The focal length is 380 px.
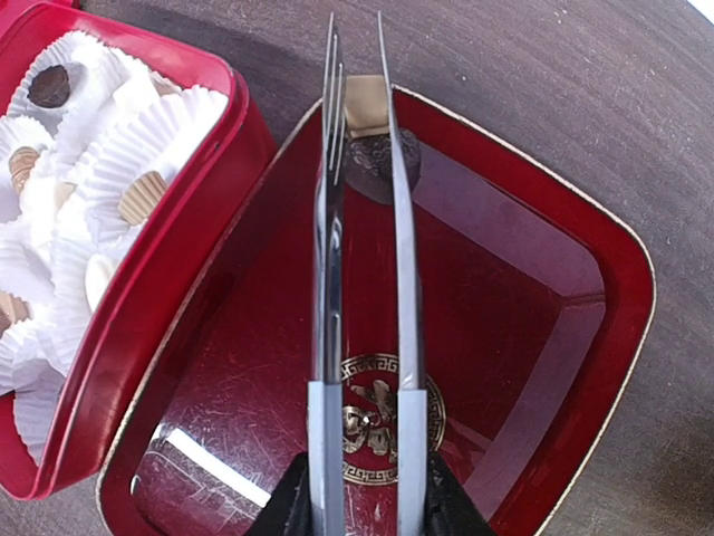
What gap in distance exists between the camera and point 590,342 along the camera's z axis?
0.15 m

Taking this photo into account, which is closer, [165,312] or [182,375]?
[165,312]

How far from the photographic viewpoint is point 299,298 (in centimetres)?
15.0

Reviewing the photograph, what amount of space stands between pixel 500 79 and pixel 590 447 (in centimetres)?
17.4

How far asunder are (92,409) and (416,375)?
113 millimetres

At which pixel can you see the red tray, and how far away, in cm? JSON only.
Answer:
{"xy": [502, 290], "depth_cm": 15.0}

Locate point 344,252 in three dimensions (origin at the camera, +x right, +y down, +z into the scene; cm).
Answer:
(-0.8, -0.5, 15.3)

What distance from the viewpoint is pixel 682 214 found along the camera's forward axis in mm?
156

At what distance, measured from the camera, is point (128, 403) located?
0.12 metres

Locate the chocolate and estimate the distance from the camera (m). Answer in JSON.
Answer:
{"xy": [366, 168], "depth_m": 0.142}

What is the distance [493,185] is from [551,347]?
2.94 inches

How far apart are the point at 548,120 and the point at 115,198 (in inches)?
8.17

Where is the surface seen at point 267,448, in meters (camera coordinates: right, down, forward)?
(-0.039, 0.075, 0.140)

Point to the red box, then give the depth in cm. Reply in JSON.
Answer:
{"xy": [167, 302], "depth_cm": 12.2}

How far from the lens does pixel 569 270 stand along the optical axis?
15.1 cm

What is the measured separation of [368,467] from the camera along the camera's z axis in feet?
0.45

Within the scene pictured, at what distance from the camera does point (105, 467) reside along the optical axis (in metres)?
0.12

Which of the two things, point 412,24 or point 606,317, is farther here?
point 412,24

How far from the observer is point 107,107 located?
151 mm

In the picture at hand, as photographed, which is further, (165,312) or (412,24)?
(412,24)
